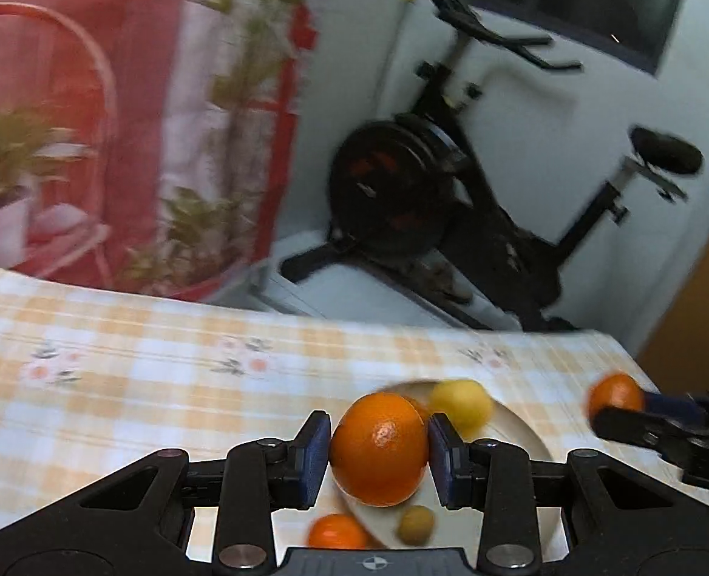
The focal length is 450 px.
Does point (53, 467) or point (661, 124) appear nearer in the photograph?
point (53, 467)

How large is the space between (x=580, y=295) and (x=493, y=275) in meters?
0.373

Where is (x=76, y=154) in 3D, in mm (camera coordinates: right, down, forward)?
(-381, -187, 520)

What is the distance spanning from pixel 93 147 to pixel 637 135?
3.630 feet

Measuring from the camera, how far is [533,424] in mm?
433

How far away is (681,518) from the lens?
5.5 centimetres

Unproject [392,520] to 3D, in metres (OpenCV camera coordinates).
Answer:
(0.027, 0.171, 0.304)

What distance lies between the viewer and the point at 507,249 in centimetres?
105.8

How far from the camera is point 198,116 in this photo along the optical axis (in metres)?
0.708

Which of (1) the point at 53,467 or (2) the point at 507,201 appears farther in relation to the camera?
(2) the point at 507,201

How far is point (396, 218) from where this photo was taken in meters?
1.423

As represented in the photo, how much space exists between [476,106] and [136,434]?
1464 mm

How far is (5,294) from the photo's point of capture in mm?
402

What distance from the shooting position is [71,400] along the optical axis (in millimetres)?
324

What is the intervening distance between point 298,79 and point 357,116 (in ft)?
2.384

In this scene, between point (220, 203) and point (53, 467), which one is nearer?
point (53, 467)

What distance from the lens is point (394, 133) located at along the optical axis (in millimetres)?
1326

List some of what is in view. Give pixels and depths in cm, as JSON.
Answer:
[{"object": "beige plate", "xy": [525, 433], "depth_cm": 38.8}, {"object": "tangerine", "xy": [337, 533], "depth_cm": 26.2}, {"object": "small brown fruit", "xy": [416, 525], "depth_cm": 28.6}, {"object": "yellow lemon", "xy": [462, 399], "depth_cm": 36.4}]
